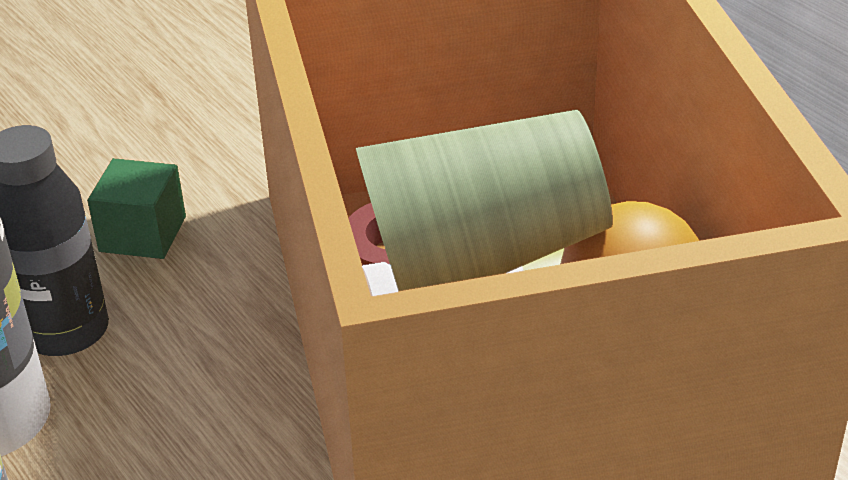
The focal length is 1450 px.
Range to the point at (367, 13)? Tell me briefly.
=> 75.0 cm, roughly.
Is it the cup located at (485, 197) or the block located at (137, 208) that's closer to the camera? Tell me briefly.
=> That's the cup.
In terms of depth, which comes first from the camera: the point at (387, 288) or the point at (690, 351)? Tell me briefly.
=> That would be the point at (690, 351).
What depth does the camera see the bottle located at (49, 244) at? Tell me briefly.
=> The camera is 68.5 cm from the bottle located at (49, 244).
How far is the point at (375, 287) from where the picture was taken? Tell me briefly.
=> 63.7 cm from the camera.
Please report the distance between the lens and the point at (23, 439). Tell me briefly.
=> The depth is 68.1 cm.
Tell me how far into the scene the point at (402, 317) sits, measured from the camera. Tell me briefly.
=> It's 49.4 cm away.
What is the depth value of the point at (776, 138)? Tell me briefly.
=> Close to 57.5 cm.
